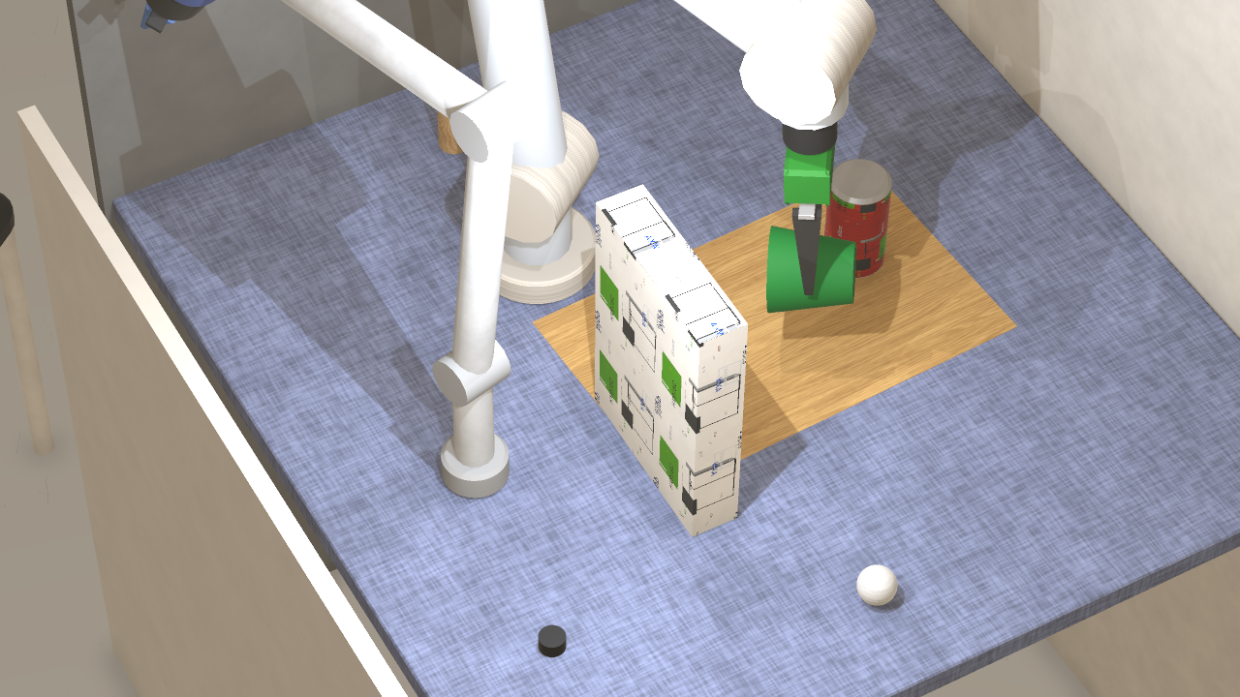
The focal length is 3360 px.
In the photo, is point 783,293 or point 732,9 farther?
point 783,293

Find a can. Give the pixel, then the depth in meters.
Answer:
(860, 211), 3.492 meters

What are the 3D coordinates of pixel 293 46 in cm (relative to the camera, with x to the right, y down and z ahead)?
(-35.3, -32.5, 362.2)

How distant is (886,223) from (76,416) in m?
0.984

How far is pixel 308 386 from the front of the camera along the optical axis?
3469 mm

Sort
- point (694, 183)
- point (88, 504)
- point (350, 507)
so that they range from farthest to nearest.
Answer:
point (88, 504), point (694, 183), point (350, 507)

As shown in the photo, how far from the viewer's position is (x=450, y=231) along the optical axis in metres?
3.615

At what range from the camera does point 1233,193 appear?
135.18 inches

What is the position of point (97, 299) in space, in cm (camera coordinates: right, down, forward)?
(-54.5, -5.1, 350.0)

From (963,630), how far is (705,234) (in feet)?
1.900

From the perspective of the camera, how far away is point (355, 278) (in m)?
3.570

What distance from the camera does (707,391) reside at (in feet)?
10.440

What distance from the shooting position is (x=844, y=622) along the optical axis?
3276mm

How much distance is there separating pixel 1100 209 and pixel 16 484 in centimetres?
155.1

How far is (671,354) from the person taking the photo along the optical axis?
3.202 metres

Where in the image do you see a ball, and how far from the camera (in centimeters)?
[877, 585], 326.2 centimeters

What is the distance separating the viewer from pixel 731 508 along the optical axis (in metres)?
3.343

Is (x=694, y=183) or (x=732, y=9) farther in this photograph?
(x=694, y=183)

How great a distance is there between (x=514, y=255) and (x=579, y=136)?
0.152 metres
